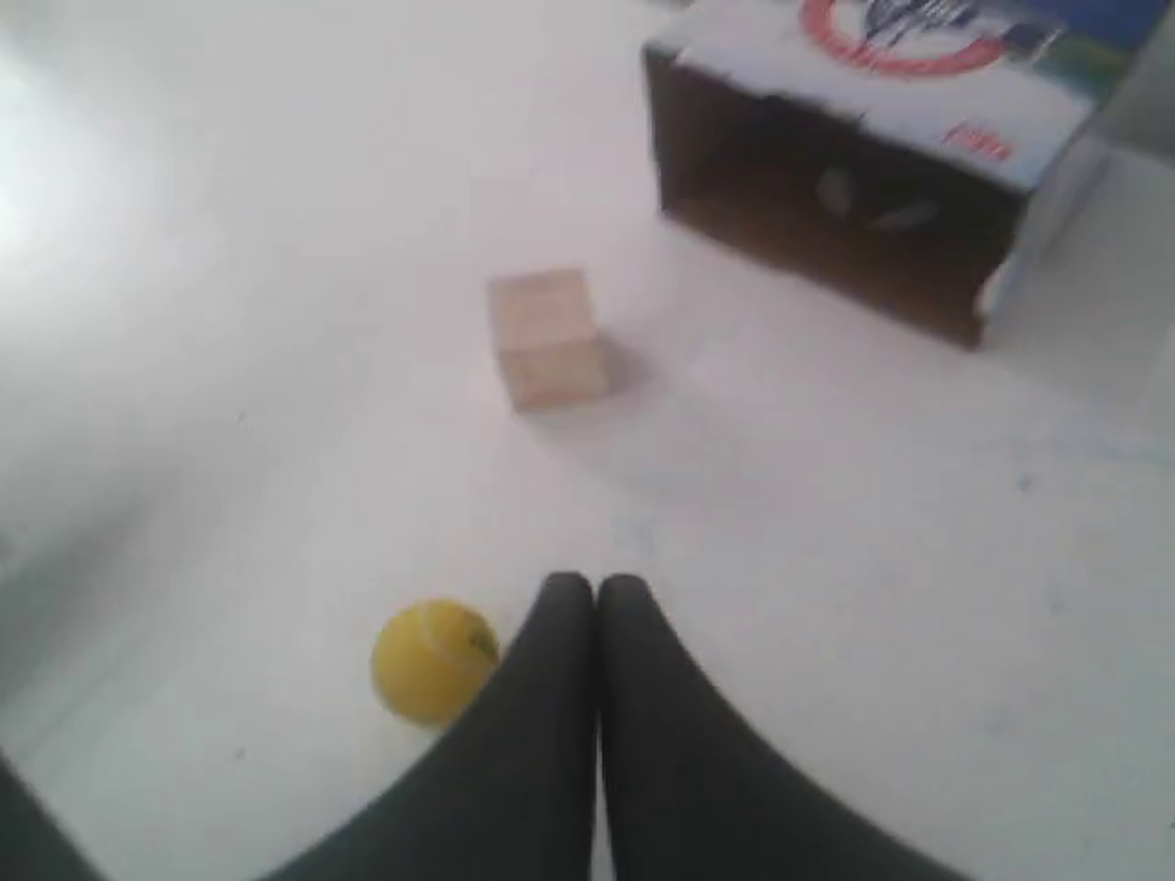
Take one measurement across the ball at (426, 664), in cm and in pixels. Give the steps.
Actual size: about 6.0 cm
Edges: (389, 708), (474, 609)
Apparent size = sqrt((474 - 389)^2 + (708 - 609)^2) = 130 px
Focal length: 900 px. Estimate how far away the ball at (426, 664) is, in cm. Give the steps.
Depth = focal length * actual size / apparent size = 900 * 6.0 / 130 = 41.5 cm
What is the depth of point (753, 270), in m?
0.607
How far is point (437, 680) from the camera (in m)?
0.426
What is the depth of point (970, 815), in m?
0.406
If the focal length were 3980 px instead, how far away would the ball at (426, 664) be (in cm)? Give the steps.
Depth = focal length * actual size / apparent size = 3980 * 6.0 / 130 = 183.7 cm
